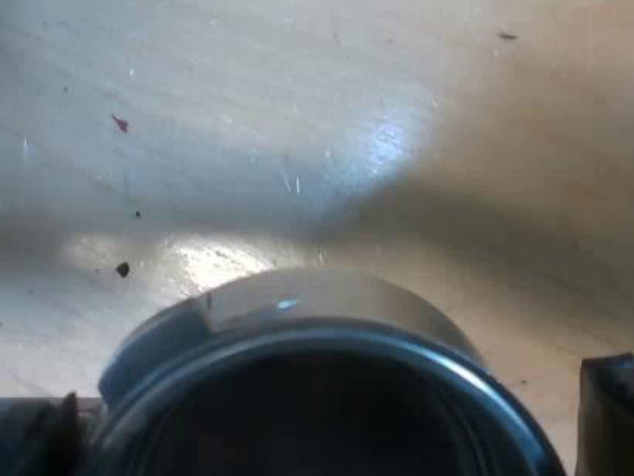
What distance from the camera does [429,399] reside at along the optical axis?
0.126 metres

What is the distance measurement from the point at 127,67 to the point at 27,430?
164 mm

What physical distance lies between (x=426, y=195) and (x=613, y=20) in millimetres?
59

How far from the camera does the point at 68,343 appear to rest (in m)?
0.260

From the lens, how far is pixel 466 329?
0.783ft

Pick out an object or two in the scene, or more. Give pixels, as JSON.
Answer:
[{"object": "basket", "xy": [313, 312]}]

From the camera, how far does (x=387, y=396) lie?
0.127 meters

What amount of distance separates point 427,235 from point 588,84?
53 millimetres

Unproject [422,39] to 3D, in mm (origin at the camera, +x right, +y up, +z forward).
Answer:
(26, 48, 230)

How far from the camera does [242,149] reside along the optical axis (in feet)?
0.797

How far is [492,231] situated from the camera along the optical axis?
23.4 centimetres

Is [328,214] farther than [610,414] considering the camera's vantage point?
Yes

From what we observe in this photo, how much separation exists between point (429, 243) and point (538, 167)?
3.2 cm

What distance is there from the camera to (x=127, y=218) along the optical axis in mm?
251

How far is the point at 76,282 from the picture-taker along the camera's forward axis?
0.257 meters

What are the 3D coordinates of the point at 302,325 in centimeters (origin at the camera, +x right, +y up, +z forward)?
(-0.2, -1.0, 10.2)

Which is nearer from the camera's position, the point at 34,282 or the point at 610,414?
the point at 610,414
